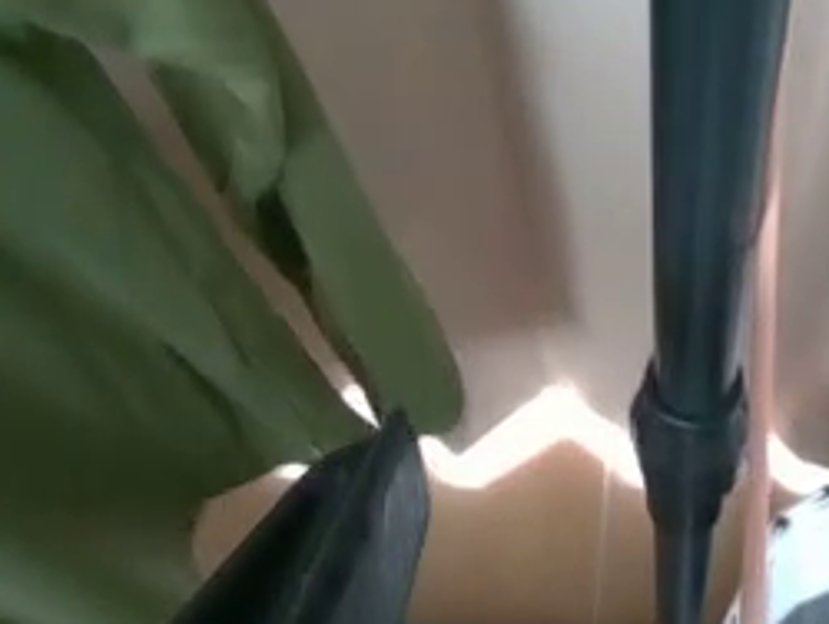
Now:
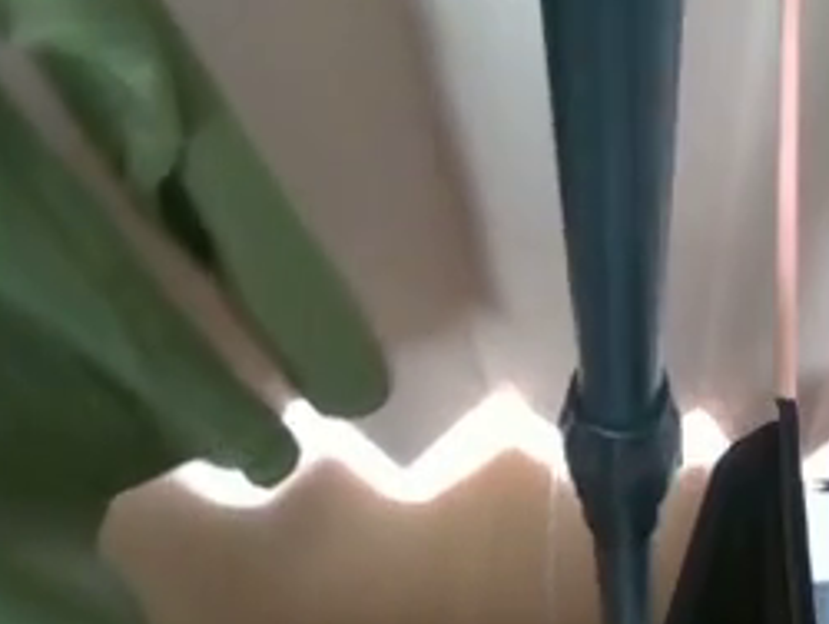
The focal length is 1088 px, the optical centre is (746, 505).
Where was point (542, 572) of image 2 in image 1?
[591, 561]
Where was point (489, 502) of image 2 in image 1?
[541, 490]
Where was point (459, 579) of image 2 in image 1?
[511, 564]
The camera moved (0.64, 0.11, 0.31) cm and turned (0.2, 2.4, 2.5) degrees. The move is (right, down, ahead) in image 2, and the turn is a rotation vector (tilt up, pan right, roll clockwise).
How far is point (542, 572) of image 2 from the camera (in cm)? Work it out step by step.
Match in image 1: (591, 561)
Lens distortion: small
With the camera's turn undone = (591, 561) rotated by (-0.2, -2.4, -2.5) degrees = (547, 573)
Disparity in x = 547 - 542 = 5 px, too small to triangulate
Estimated depth ~ 102.0 cm
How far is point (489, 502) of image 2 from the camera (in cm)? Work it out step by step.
Match in image 1: (541, 490)
Lens distortion: small
With the camera's turn undone = (541, 490) rotated by (-0.2, -2.4, -2.5) degrees = (493, 504)
Disparity in x = 493 - 489 = 4 px, too small to triangulate
Estimated depth ~ 102.6 cm
